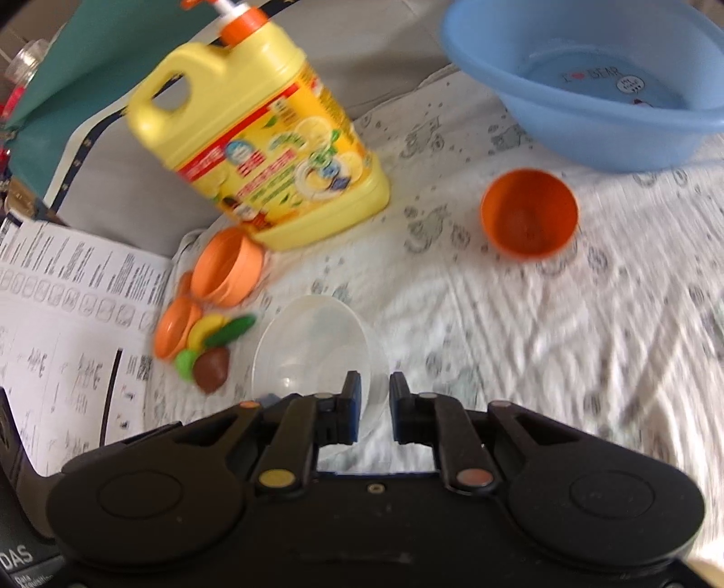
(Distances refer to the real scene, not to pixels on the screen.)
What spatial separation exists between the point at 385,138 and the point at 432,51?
4.62 inches

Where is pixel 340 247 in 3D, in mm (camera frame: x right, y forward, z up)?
(-31, 300, 46)

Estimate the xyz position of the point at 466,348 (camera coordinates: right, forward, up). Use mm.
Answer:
(59, 211, -32)

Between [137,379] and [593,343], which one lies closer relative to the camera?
[593,343]

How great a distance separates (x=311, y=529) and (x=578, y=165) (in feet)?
0.93

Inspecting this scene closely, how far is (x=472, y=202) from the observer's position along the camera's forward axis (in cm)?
25.1

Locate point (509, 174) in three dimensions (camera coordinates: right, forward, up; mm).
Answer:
(90, 203, 84)

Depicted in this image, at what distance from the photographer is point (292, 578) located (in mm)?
34

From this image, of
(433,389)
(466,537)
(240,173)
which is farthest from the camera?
(240,173)

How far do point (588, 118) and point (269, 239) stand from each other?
291 mm

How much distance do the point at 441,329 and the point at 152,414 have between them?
0.40 m

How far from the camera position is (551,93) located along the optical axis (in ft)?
0.47

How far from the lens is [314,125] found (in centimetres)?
21.9

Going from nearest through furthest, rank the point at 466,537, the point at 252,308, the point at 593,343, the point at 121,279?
the point at 466,537
the point at 593,343
the point at 252,308
the point at 121,279

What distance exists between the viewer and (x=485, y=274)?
226 mm

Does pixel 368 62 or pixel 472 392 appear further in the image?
pixel 368 62

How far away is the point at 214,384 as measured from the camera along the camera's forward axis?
12.03 inches

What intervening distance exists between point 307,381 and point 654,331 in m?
0.21

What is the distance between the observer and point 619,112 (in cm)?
12.0

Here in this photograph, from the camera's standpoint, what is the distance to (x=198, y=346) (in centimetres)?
33.1

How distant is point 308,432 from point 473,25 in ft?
1.08

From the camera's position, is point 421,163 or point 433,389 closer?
point 433,389

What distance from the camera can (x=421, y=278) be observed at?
248 mm
